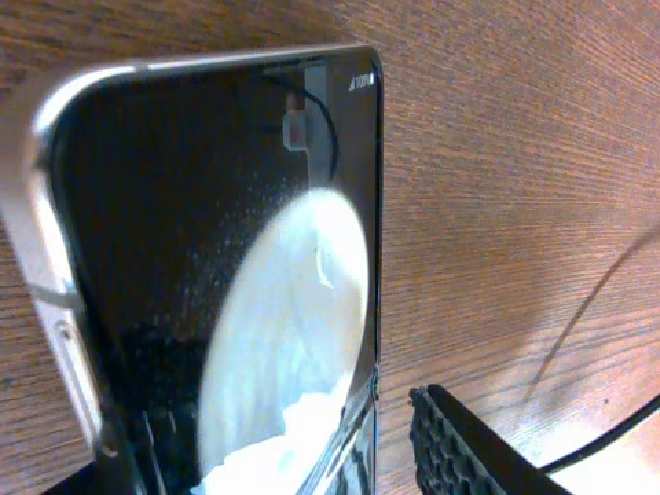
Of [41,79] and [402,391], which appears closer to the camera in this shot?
[41,79]

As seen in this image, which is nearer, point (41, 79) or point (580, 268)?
point (41, 79)

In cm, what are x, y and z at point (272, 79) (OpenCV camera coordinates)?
(-0.9, -2.8, 7.3)

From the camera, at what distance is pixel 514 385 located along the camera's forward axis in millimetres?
188

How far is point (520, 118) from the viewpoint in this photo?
0.130 metres

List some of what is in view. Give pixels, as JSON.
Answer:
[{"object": "phone", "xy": [216, 248]}]

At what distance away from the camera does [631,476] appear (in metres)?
0.408

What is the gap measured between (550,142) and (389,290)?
7.5cm

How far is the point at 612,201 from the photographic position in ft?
0.611

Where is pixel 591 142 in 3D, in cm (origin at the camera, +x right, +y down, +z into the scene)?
(9.4, -3.8, 16.0)

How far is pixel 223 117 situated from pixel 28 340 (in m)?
0.048

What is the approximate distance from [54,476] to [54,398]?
0.017 metres

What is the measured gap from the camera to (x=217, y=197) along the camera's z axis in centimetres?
7.0

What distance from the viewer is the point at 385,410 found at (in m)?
0.138

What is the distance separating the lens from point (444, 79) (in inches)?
4.25

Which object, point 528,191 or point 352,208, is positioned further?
point 528,191

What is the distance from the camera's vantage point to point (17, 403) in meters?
0.074

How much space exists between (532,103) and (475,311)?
6.7cm
